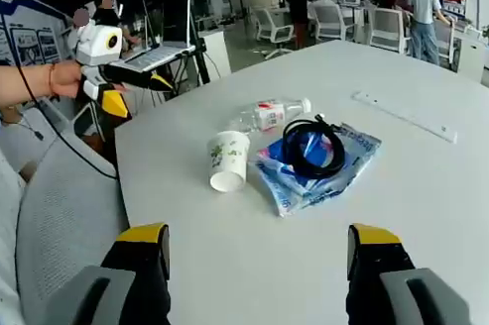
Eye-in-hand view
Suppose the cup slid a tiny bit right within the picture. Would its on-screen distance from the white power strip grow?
no
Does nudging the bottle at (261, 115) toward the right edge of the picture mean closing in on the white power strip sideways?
yes
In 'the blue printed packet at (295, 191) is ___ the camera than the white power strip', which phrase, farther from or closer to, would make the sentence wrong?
farther from
